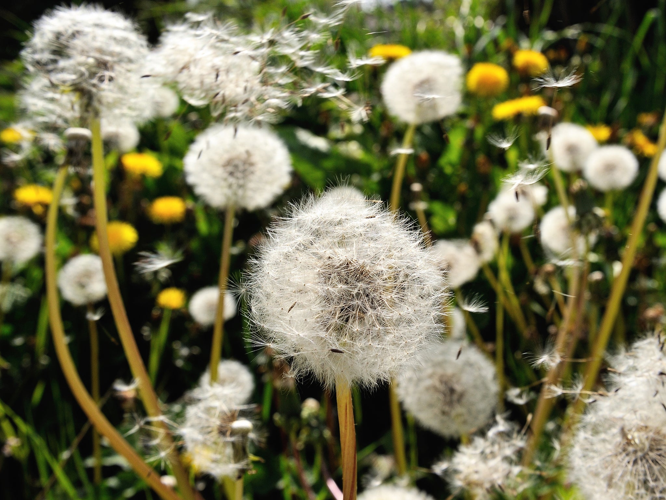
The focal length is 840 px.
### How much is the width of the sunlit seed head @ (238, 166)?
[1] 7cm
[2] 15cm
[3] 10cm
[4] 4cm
4

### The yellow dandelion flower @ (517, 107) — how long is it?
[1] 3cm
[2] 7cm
1

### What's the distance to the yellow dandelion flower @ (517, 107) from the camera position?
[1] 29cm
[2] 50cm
2

